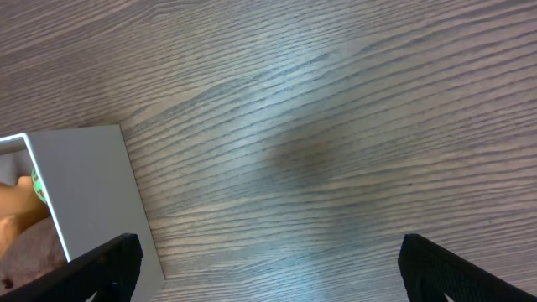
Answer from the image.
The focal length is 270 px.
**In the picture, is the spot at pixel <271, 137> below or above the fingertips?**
above

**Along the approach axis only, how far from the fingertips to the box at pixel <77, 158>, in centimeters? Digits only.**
12.9

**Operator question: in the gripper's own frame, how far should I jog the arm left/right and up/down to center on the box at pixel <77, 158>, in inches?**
6.2 to the left / 1.1 down

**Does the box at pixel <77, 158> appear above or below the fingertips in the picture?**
above

